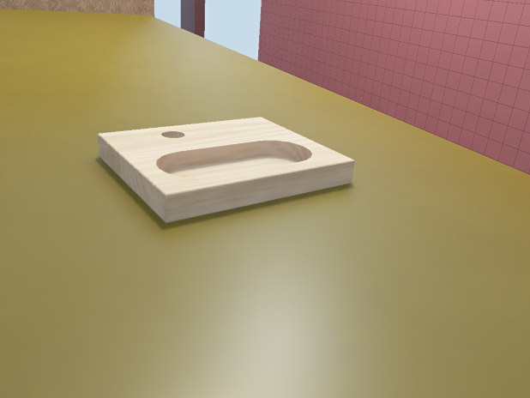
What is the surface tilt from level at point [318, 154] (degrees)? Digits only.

0

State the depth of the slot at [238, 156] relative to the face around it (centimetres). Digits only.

1

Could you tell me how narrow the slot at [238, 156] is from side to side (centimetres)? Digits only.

4

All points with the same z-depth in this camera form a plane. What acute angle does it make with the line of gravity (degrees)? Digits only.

24

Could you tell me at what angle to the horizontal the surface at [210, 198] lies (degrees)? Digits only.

90

